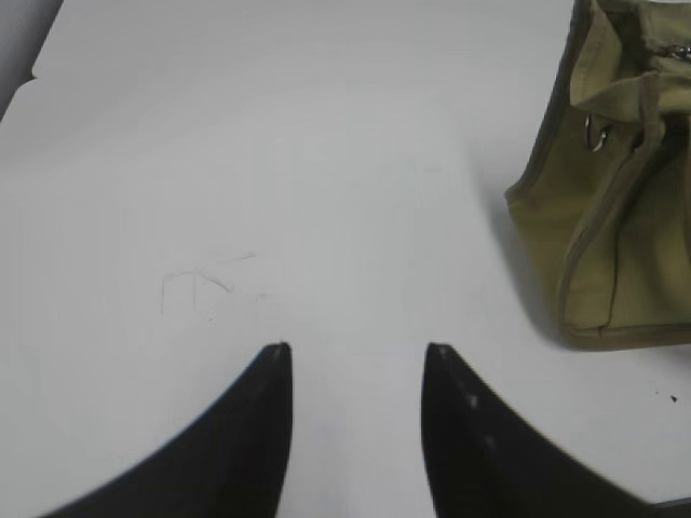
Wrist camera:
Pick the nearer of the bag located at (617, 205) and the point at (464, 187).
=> The bag located at (617, 205).
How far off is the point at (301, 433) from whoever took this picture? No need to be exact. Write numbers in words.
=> Thirty-two centimetres.
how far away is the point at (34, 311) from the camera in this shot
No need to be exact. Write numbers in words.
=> Thirty-eight centimetres.
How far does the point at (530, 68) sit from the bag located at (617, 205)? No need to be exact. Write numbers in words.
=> Thirty-eight centimetres.
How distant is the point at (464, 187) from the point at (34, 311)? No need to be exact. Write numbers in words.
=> Thirty-five centimetres.
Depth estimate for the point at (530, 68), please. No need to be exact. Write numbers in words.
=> Sixty-one centimetres.
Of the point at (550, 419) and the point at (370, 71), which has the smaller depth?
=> The point at (550, 419).
